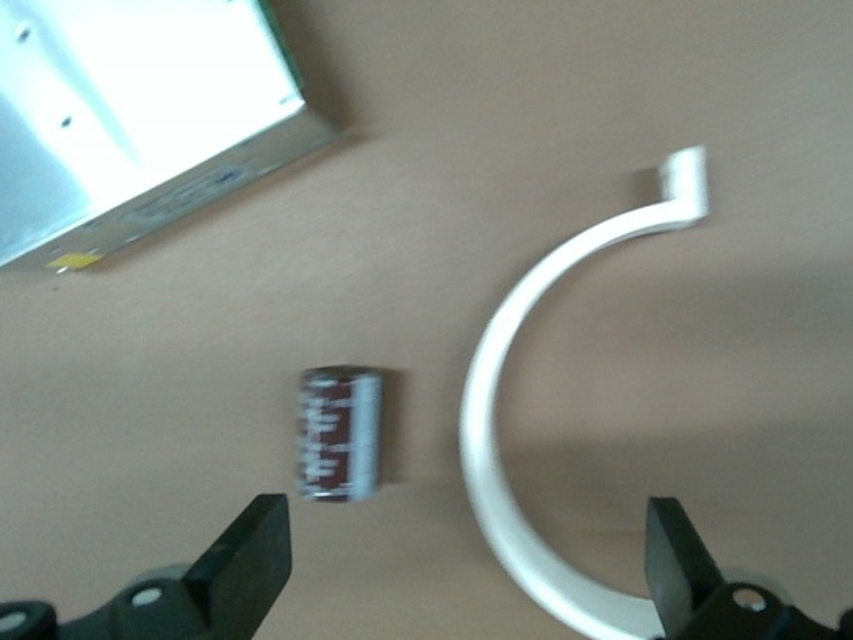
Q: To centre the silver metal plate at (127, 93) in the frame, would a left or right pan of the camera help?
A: left
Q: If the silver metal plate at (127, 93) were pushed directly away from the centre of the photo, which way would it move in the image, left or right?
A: left
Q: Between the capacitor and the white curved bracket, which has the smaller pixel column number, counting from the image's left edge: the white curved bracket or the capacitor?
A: the capacitor
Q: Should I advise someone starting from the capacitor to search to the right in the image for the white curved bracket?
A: yes
